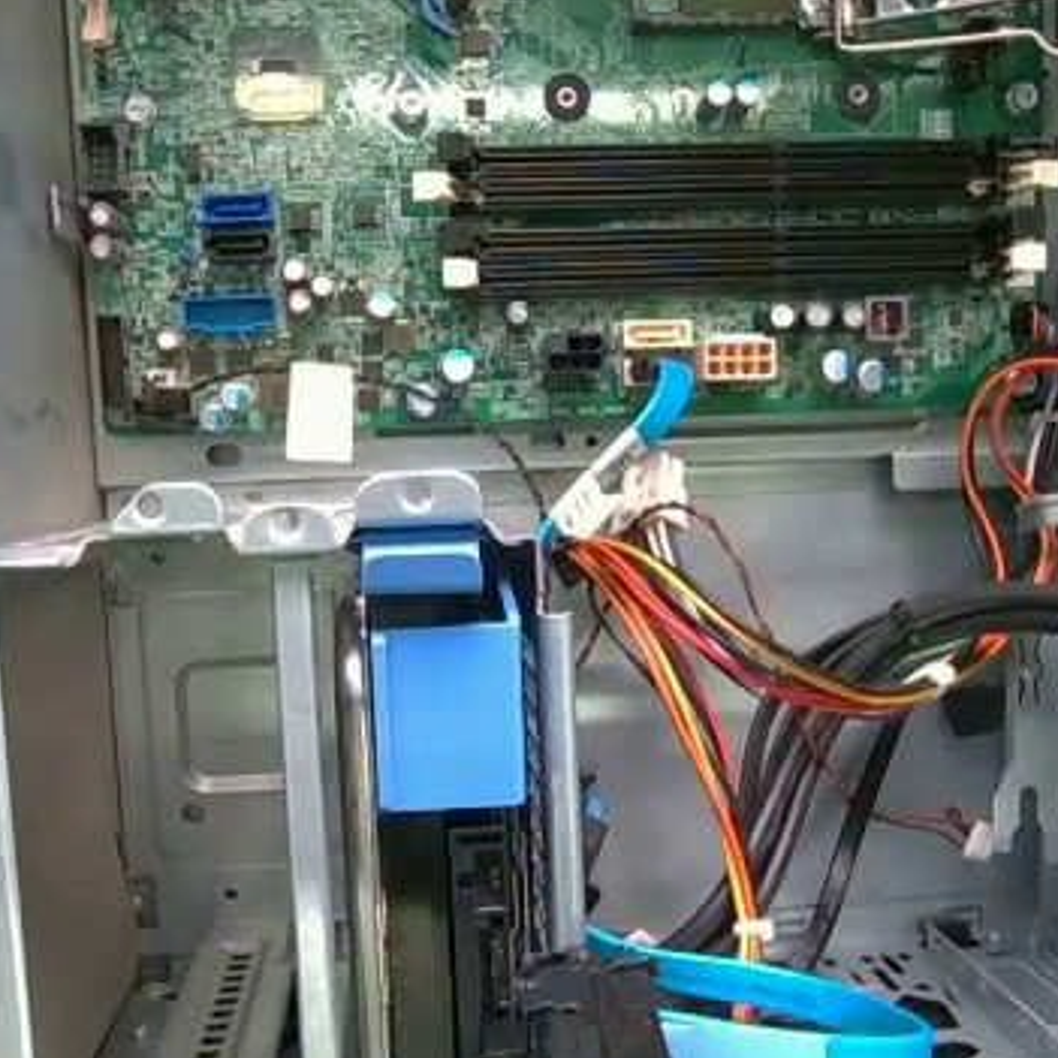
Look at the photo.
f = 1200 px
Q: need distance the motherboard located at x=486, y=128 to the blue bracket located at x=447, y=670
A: About 18.2 centimeters
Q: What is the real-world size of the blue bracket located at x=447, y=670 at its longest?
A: About 4.0 centimeters
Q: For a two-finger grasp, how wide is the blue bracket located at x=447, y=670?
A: About 2.1 centimeters
